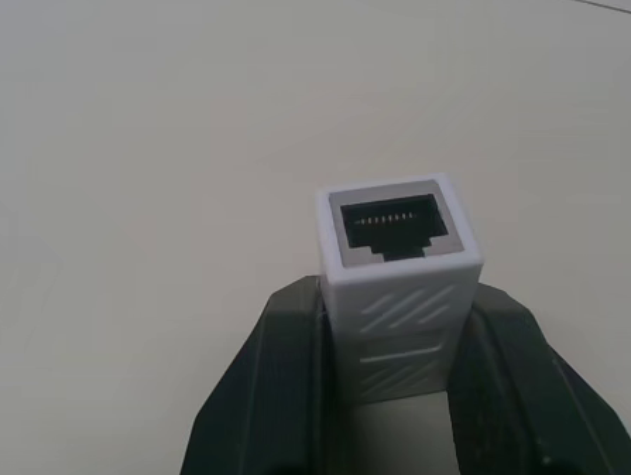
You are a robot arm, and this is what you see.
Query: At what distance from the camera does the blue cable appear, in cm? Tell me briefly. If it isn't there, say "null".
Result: null
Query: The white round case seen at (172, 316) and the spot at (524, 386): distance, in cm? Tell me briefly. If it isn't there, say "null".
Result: null
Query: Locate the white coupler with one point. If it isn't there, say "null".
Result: (398, 280)
